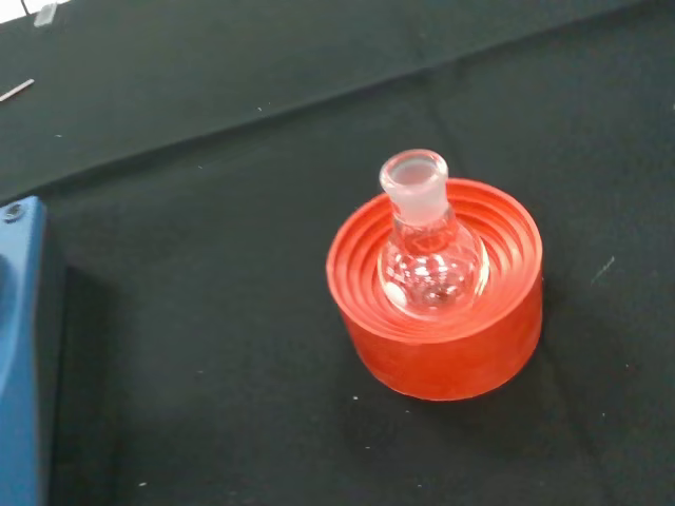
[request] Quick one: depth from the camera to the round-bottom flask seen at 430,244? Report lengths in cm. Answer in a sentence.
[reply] The round-bottom flask seen at 430,244 sits 26.9cm from the camera.
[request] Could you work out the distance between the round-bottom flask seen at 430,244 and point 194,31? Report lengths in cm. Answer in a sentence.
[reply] The Euclidean distance from the round-bottom flask seen at 430,244 to point 194,31 measures 40.8cm.
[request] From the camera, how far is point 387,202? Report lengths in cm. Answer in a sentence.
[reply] Point 387,202 lies at roughly 31.1cm from the camera.
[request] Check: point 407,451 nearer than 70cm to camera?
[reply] yes
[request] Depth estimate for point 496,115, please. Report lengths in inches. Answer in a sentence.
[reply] The distance from the camera to point 496,115 is 16.1in.
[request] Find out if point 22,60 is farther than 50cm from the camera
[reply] yes
